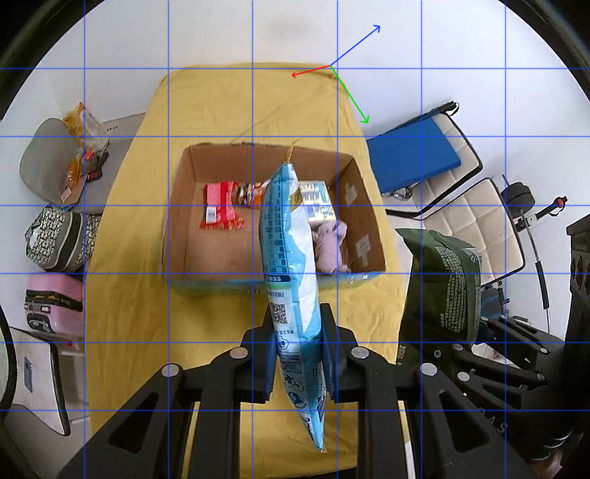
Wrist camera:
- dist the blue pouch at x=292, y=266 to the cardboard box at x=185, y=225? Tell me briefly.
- approx 36.8 centimeters
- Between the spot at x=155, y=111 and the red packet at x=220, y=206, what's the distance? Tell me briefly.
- It comes to 47.3 centimeters.
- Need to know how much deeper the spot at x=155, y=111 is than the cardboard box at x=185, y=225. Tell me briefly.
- About 14.4 centimeters.
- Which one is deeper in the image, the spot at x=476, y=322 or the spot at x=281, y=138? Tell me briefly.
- It would be the spot at x=281, y=138.
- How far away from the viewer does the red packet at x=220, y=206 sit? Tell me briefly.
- 43.2 centimeters or so.
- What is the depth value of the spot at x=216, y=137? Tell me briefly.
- 52.6 centimeters from the camera.
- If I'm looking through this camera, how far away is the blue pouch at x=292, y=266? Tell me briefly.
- The camera is 8.5 centimeters from the blue pouch at x=292, y=266.
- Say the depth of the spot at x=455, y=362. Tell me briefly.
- Estimated at 10.3 centimeters.
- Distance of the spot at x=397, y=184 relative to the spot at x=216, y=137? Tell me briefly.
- I'd say 74.5 centimeters.
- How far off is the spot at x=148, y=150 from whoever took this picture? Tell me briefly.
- I'd estimate 47.5 centimeters.
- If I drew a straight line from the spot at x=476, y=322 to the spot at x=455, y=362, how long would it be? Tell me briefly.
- About 3.0 centimeters, straight-line.
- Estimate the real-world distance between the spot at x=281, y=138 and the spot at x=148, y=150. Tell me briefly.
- Estimated: 36.4 centimeters.
